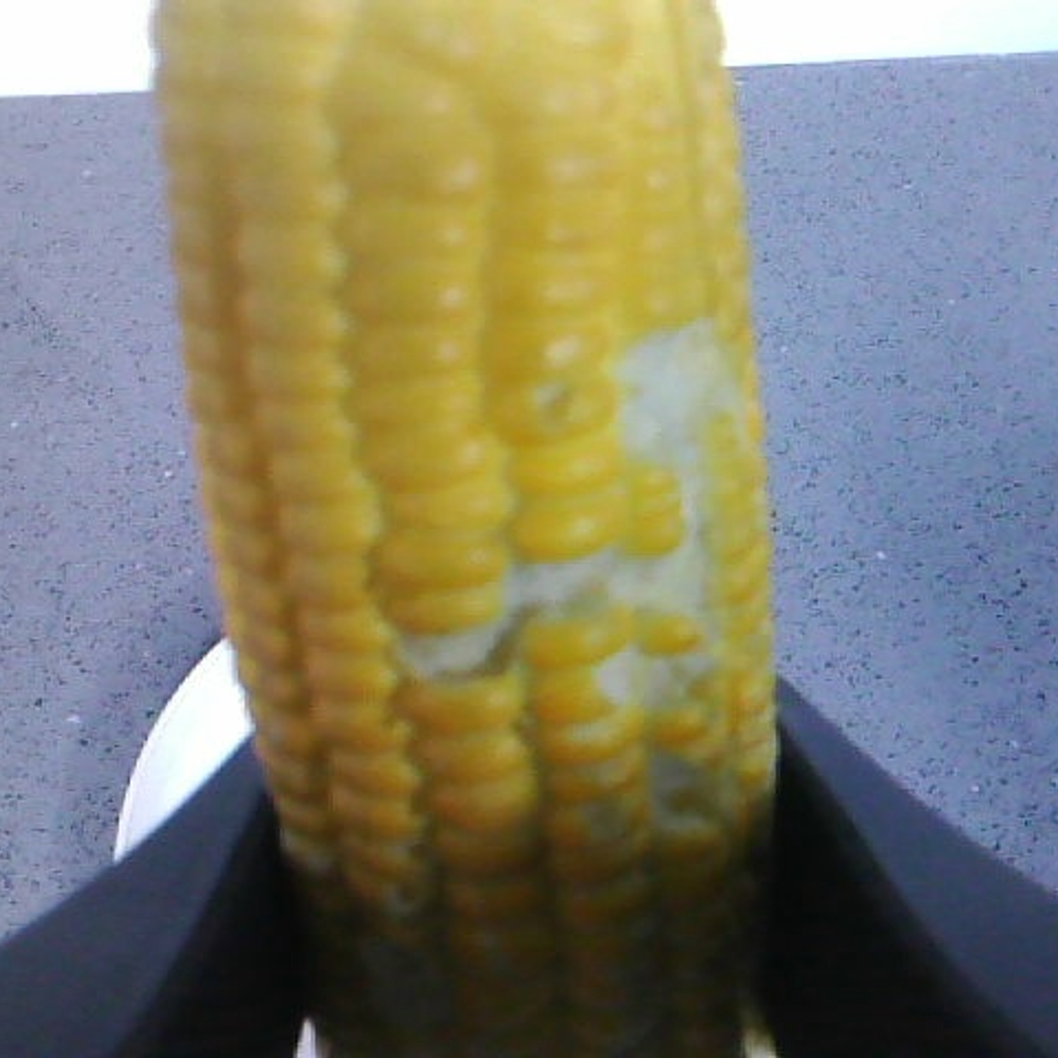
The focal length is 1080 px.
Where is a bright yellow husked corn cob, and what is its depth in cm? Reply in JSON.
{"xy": [459, 254], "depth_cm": 7.5}
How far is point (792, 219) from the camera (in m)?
0.505
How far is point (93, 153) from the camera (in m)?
0.523
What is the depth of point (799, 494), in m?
0.446
